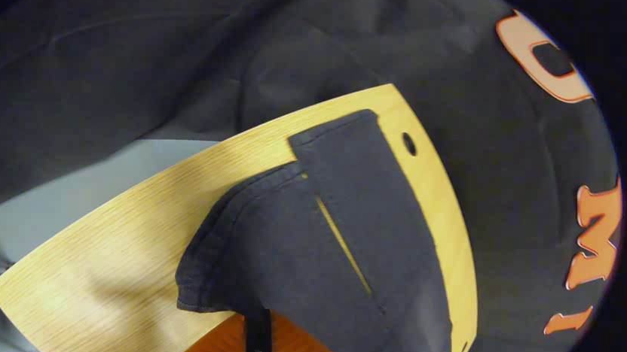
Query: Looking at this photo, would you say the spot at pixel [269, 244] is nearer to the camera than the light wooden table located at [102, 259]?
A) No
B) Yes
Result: A)
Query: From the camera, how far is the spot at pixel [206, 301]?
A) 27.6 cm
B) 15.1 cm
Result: B)
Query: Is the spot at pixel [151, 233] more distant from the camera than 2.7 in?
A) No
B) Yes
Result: B)
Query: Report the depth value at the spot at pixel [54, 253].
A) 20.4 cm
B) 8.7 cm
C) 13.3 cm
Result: B)
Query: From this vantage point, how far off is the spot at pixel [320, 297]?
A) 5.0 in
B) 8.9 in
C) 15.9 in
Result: B)
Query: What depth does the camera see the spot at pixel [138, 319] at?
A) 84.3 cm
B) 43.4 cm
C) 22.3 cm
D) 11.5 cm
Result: D)
